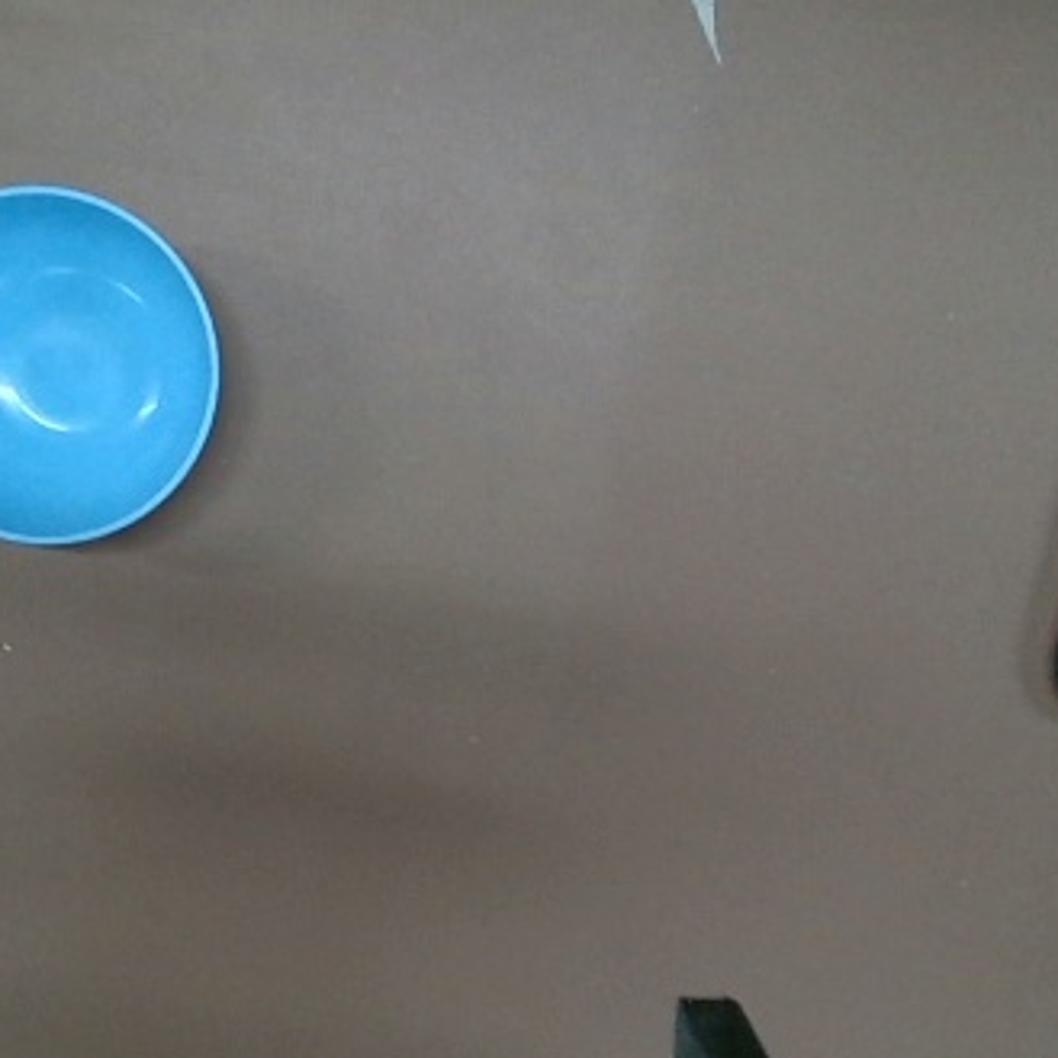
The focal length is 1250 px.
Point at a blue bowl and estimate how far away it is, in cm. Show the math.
Location: (40, 332)
Edges: (40, 188), (40, 541)
Apparent size = 541 - 188 = 353 px
Physical size ~ 13.7 cm
Distance from the camera = focal length * physical size / apparent size = 1250 * 13.7 / 353 = 48.5 cm
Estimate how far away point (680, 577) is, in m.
0.543
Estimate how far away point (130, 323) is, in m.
0.509
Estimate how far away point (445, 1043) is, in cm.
57.4
